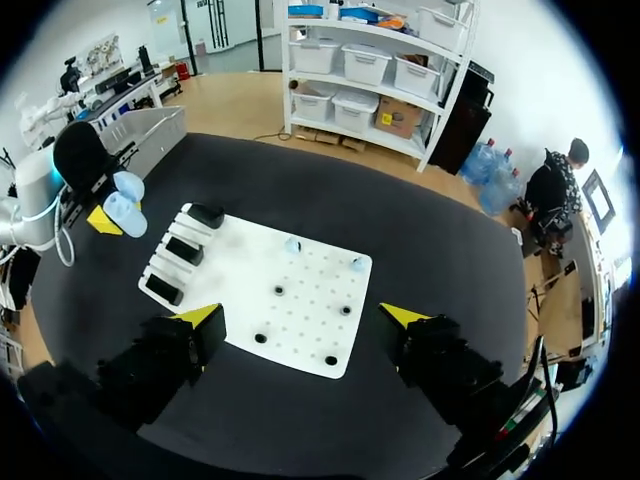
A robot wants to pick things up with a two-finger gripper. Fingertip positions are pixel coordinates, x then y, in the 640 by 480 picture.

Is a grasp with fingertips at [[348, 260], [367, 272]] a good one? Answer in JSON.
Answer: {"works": true}

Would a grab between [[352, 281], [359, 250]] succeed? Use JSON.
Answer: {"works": true}

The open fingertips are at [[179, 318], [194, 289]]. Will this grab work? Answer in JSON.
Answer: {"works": false, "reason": "slips"}

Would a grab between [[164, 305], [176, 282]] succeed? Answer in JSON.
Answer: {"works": true}

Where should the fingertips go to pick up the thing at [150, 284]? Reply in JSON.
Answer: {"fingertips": [[160, 306], [175, 277]]}

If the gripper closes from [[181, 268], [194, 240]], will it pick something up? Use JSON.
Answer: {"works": true}

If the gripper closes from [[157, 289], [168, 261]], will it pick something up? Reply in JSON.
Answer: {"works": false, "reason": "misses"}

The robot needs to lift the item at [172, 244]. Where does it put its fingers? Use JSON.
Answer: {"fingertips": [[182, 268], [195, 242]]}

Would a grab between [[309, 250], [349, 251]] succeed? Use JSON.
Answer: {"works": false, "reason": "misses"}

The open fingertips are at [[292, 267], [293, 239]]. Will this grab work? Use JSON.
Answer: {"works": true}

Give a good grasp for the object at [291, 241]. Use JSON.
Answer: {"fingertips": [[269, 248], [316, 257]]}

